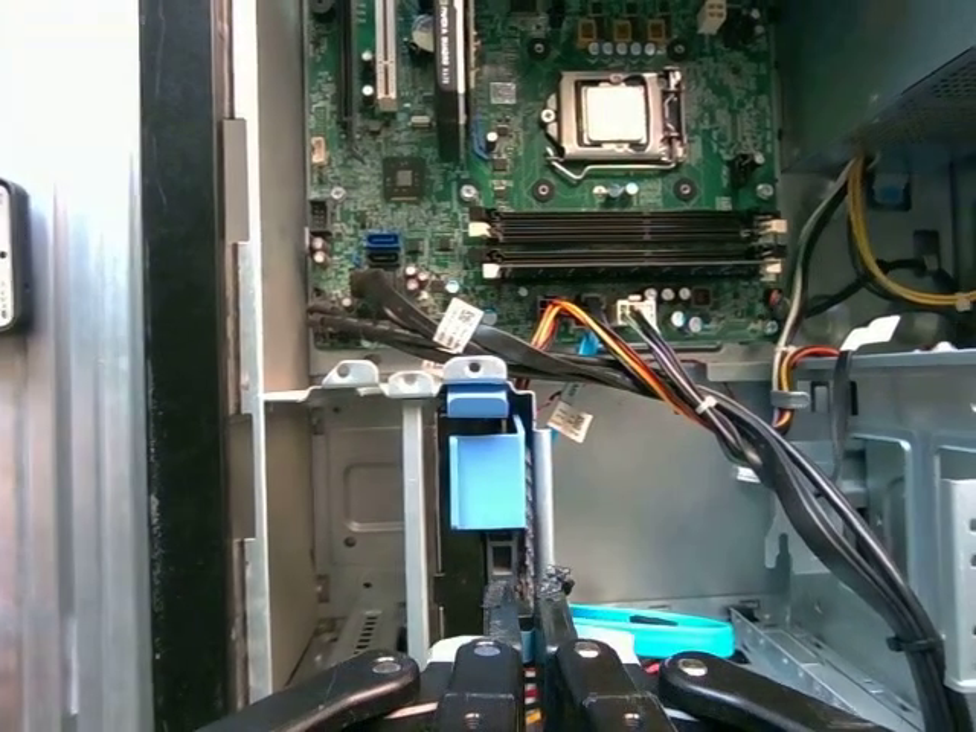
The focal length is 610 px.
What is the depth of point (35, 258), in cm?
30.8
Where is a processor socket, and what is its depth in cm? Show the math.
Pixel: (607, 118)
Edges: (543, 122), (682, 118)
Size in pixels = √((682 − 543)² + (122 − 118)²) = 139 px
Physical size ≈ 7.3 cm
Depth = focal length × physical size / size in pixels = 610 × 7.3 / 139 = 32.0 cm
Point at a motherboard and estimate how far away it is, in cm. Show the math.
Pixel: (516, 153)
Edges: (310, 173), (775, 173)
Size in pixels = 775 − 310 = 465 px
Physical size ≈ 24.2 cm
Depth = focal length × physical size / size in pixels = 610 × 24.2 / 465 = 31.7 cm
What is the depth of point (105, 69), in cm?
31.3
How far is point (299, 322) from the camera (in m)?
0.282
